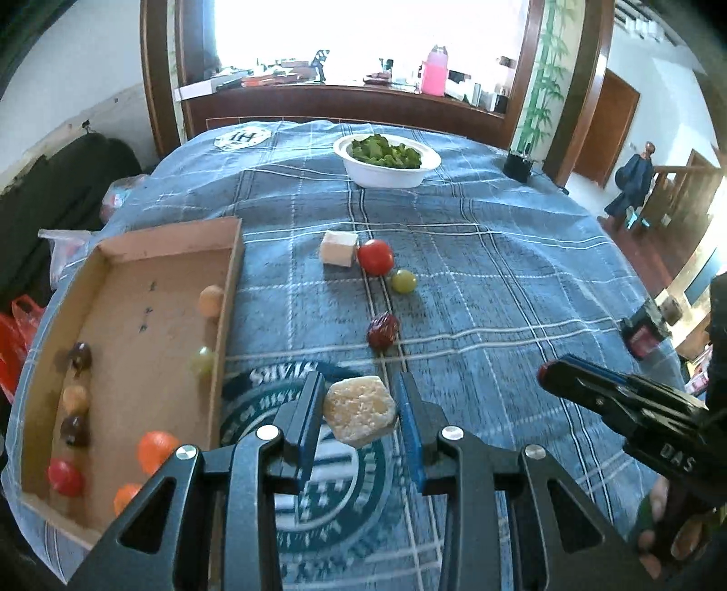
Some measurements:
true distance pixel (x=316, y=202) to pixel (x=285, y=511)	0.307 metres.
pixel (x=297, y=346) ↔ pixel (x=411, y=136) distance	0.524 metres.
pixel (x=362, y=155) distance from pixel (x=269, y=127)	0.317 metres.
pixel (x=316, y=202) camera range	0.314 metres.
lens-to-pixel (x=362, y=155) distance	0.343 metres.
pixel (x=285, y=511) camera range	0.131 metres.
